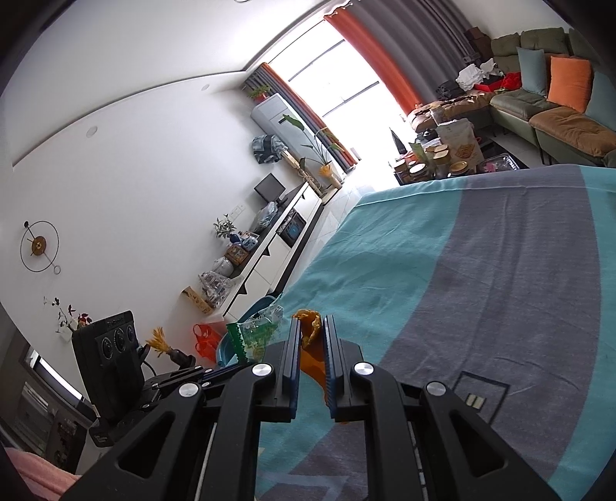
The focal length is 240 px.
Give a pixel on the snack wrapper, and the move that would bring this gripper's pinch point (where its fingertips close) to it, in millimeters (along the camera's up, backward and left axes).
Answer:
[258,330], offset (-6, -22, 36)

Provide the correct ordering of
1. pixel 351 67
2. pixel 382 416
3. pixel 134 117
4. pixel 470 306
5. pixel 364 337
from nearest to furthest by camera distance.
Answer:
pixel 382 416 → pixel 470 306 → pixel 364 337 → pixel 134 117 → pixel 351 67

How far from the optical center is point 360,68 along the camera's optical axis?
232.2 cm

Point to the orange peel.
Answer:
(310, 332)

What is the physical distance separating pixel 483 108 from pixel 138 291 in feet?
9.86

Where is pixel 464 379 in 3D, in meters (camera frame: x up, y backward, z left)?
(-0.070, -0.112, -0.096)

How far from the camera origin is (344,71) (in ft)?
7.95

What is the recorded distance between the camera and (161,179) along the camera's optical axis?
1688 mm

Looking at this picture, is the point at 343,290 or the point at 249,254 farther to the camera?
the point at 249,254

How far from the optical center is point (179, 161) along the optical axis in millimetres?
1843

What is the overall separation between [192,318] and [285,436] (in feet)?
5.61

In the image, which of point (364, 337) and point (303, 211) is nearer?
point (364, 337)

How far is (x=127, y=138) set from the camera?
1435mm

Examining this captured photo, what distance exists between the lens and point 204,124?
2155mm

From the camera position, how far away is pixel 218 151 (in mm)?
2231

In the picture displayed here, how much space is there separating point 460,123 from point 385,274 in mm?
861

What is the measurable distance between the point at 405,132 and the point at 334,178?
1266mm

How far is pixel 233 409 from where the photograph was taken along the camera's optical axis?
0.05m

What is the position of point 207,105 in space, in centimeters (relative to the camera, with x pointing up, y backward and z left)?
(200.8, -222.4, 128.7)
